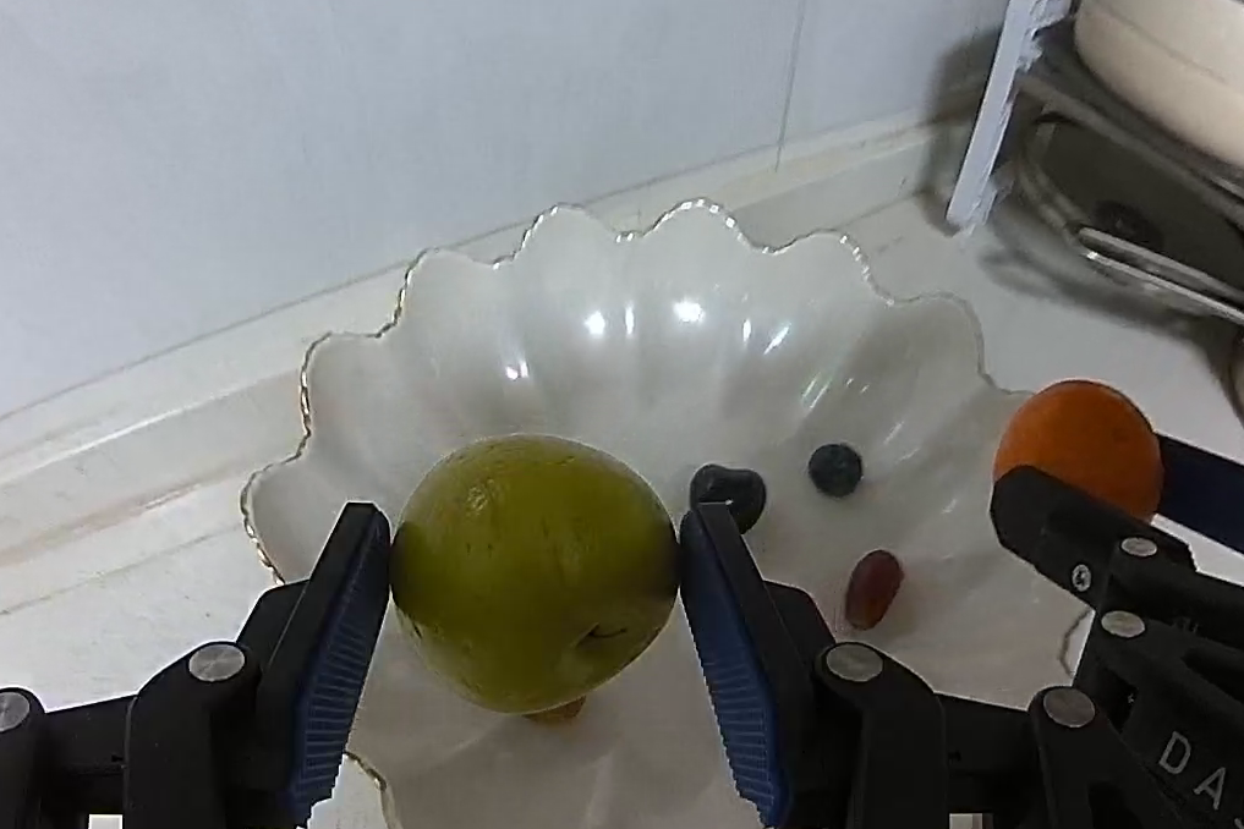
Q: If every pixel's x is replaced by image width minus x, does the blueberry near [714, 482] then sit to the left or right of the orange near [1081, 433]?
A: Right
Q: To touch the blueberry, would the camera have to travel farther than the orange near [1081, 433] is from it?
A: Yes
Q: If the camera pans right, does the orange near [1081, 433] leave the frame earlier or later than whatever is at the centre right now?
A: Later
